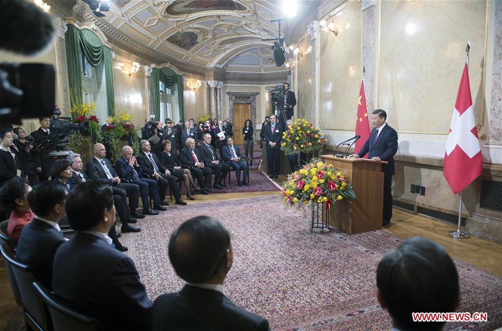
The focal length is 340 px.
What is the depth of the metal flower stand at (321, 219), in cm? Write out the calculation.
Endpoints: (321, 203), (320, 233)
Real size ~ 38.1 cm
Size in the image = sqrt((321 - 320)**2 + (233 - 203)**2) = 30 px
Distance = focal length * real size / size in the image = 340 * 38.1 / 30 = 431.8 cm
